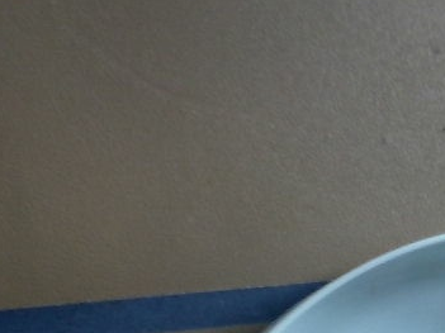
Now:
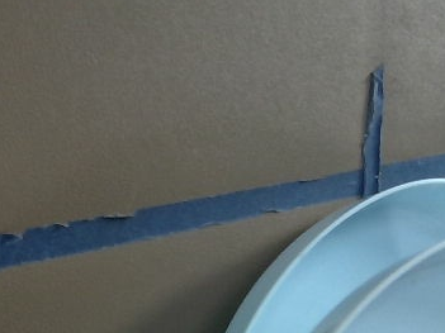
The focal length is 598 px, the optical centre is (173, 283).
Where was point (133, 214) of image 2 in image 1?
out of view
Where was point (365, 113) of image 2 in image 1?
out of view
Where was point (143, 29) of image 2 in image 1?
out of view
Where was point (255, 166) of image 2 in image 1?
out of view
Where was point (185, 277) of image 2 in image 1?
out of view
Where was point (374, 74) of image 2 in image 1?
out of view
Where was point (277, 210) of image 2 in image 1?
out of view
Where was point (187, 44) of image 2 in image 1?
out of view
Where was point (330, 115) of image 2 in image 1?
out of view
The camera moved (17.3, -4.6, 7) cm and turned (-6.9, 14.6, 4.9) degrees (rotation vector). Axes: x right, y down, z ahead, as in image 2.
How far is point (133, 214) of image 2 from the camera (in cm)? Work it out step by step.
Same point in image 1: out of view, so can't triangulate
Depth by eye ~ 18.0 cm
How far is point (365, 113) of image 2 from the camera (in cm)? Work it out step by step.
Same point in image 1: out of view, so can't triangulate
Depth by eye ~ 21.6 cm
